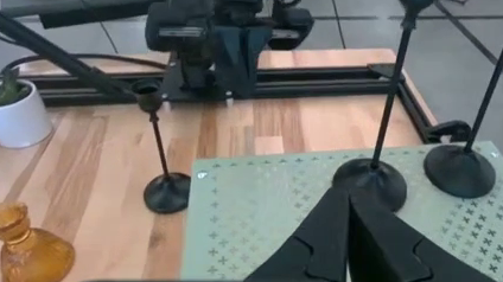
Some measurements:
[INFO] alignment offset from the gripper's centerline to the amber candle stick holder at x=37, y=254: Left 29.5 centimetres, down 19.7 centimetres
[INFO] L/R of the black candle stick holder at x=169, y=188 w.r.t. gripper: Left
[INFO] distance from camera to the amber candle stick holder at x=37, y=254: 40.0 centimetres
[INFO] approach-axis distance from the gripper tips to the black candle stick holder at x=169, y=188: 35.1 centimetres
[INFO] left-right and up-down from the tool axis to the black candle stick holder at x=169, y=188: Left 19.4 centimetres, down 18.1 centimetres
